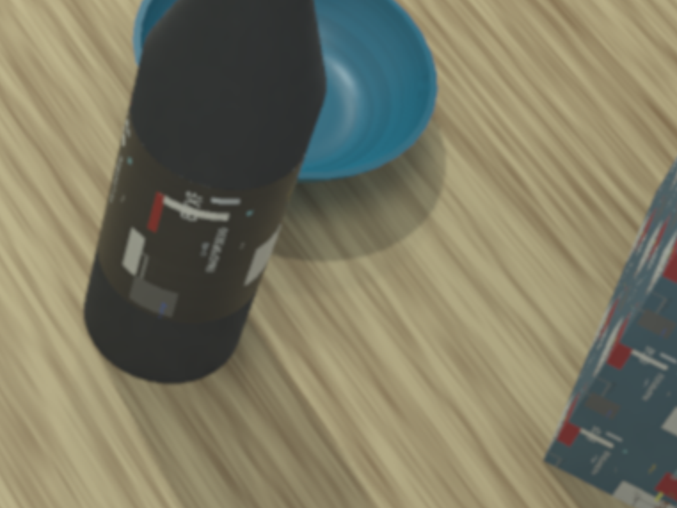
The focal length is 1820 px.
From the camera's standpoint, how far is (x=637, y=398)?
637mm

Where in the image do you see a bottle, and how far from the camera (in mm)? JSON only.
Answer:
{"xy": [221, 118], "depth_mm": 552}

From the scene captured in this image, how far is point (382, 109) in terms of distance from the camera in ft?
2.479

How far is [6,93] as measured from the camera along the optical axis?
0.727 meters

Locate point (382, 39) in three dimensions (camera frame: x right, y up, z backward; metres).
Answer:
(0.019, 0.091, -0.769)

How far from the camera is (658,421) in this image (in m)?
0.641

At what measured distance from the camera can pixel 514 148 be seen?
0.776 meters

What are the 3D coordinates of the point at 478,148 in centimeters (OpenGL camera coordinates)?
(5.9, 4.5, -77.1)

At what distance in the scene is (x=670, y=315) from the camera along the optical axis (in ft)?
1.974

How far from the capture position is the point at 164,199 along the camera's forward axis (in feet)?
1.917

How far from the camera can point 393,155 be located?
71.5 centimetres

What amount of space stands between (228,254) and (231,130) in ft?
0.207
